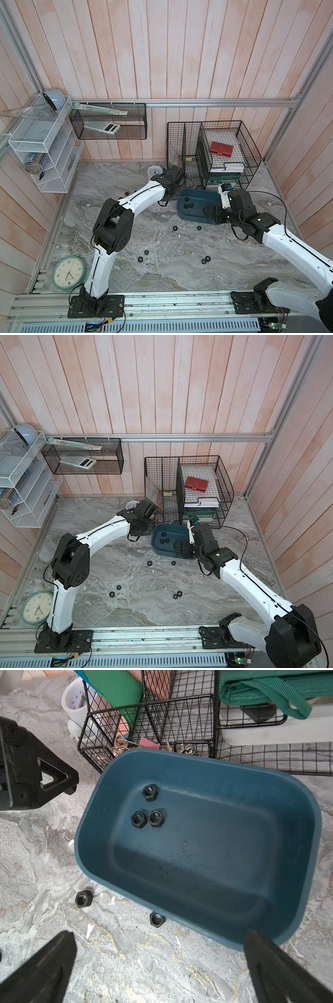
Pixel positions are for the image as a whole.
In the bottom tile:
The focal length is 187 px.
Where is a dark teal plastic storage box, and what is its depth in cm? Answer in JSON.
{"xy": [222, 858], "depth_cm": 24.3}
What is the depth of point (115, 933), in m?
0.252
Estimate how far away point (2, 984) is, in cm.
6.2
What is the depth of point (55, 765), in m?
0.180
